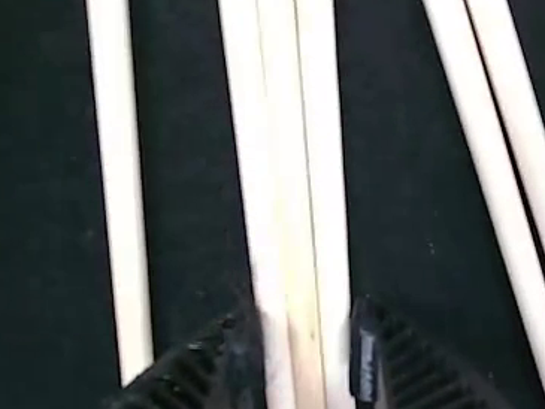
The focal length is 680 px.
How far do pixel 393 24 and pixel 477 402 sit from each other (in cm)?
6.0

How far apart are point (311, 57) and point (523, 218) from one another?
47 mm

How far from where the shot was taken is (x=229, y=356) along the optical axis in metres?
0.11

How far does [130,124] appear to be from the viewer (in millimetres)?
112

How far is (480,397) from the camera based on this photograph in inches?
3.82

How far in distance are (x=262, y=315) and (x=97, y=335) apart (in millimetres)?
30

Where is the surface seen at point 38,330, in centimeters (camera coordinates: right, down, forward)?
(-4.2, 2.3, 12.3)

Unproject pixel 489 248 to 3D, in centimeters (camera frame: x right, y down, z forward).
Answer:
(4.0, 0.8, 12.1)

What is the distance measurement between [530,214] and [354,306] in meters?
0.04

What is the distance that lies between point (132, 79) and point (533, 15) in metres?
0.07

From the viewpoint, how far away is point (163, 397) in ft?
0.33

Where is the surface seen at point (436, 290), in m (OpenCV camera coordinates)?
(0.030, 0.016, 0.124)

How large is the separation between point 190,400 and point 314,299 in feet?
0.11

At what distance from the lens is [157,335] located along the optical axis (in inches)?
4.91

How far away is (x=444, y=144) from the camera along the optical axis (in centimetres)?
11.5

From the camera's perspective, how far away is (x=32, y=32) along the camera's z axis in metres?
0.11

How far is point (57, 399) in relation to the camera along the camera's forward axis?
12.8cm

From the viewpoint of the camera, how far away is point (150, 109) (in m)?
0.11
